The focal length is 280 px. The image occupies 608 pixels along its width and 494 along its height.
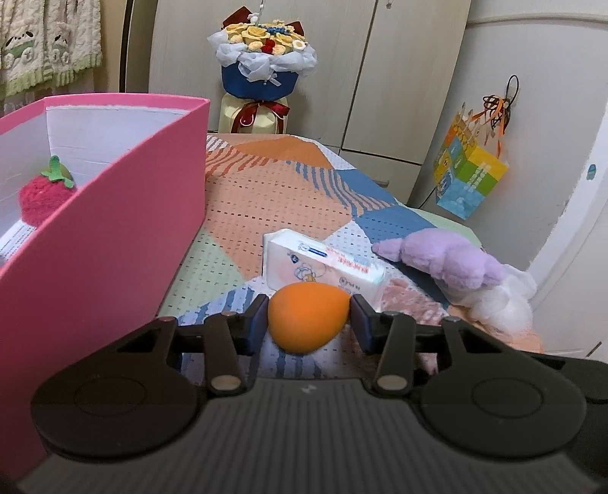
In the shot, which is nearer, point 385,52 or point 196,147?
point 196,147

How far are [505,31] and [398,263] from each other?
89.5 cm

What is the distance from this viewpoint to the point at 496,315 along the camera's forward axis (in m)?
0.195

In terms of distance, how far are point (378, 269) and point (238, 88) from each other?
60.4 centimetres

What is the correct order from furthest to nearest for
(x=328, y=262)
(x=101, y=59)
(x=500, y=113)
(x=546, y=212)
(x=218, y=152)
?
1. (x=101, y=59)
2. (x=500, y=113)
3. (x=546, y=212)
4. (x=218, y=152)
5. (x=328, y=262)

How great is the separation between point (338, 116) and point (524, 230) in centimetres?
68.4

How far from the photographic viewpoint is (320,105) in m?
0.883

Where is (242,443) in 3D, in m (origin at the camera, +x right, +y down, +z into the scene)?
(-0.012, 0.039, 0.041)

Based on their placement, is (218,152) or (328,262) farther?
(218,152)

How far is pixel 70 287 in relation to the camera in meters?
0.071

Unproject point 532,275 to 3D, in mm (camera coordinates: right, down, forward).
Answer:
(522, 95, 497)

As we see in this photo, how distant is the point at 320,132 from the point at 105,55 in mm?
928

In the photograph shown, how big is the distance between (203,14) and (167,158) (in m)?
0.854

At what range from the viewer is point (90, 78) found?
733 millimetres

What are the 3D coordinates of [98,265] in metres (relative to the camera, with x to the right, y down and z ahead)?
(-0.082, 0.013, 0.089)

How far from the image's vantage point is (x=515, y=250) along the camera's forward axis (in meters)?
0.536

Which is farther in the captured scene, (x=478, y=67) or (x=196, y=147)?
(x=478, y=67)

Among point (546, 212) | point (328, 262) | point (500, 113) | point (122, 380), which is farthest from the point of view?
point (500, 113)

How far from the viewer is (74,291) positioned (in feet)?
0.241

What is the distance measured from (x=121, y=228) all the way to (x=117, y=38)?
1.144 metres

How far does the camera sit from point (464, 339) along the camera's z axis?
0.081 metres

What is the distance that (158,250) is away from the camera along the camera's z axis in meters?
0.154

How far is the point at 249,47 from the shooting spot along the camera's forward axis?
52.8cm
